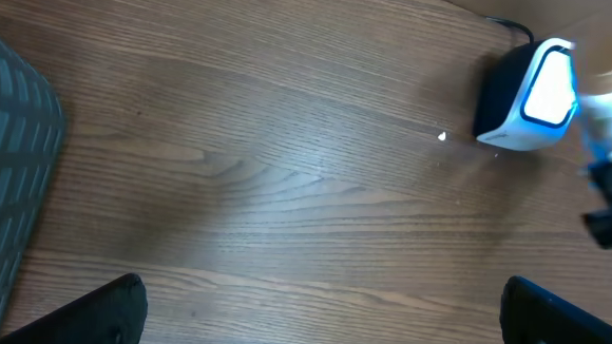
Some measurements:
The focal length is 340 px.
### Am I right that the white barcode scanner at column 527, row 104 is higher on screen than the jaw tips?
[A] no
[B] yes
[B] yes

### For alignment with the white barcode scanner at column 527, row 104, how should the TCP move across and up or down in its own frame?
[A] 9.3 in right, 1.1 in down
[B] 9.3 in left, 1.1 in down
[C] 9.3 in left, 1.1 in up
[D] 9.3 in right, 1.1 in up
[A] 9.3 in right, 1.1 in down

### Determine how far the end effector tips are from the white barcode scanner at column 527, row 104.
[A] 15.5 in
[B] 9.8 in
[A] 15.5 in

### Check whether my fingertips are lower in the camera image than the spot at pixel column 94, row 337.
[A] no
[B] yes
[A] no

